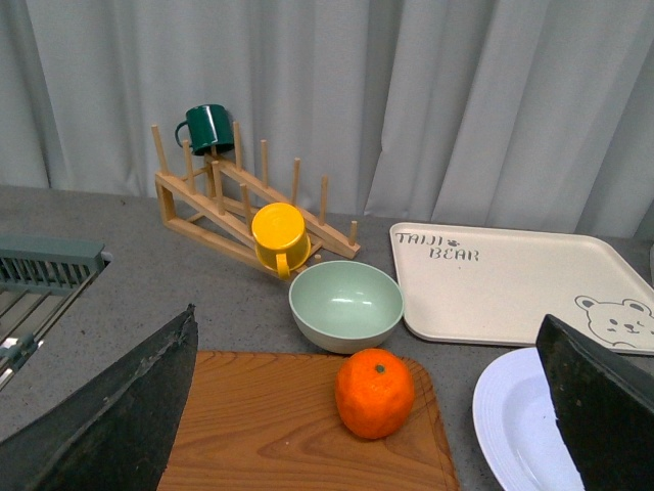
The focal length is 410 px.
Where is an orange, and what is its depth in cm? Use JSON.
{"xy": [374, 392], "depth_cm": 35.1}
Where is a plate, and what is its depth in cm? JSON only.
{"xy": [510, 420], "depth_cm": 39.8}
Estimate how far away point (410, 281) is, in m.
0.604
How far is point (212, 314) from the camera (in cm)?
52.6
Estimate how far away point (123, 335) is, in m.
0.489
